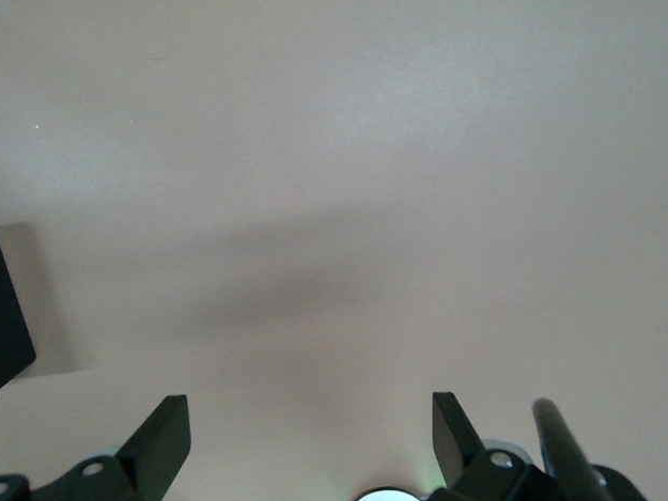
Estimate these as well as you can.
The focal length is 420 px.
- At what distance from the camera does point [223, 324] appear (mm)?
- 652 millimeters
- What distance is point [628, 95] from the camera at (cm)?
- 53.9 centimeters
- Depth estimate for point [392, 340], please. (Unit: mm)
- 640 millimeters
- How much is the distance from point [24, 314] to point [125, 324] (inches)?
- 6.6 inches
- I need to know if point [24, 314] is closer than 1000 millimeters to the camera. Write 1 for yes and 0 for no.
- 1
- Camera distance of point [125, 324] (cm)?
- 66.3 centimeters
